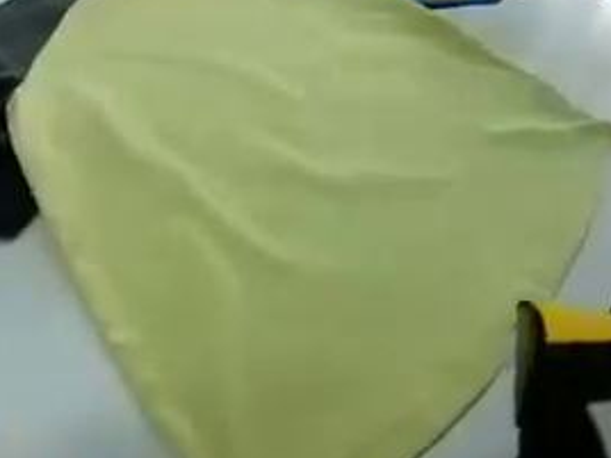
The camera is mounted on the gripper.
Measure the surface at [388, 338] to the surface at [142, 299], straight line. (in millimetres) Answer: 104 mm
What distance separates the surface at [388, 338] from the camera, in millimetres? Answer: 204 mm
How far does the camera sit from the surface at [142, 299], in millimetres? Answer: 191 mm
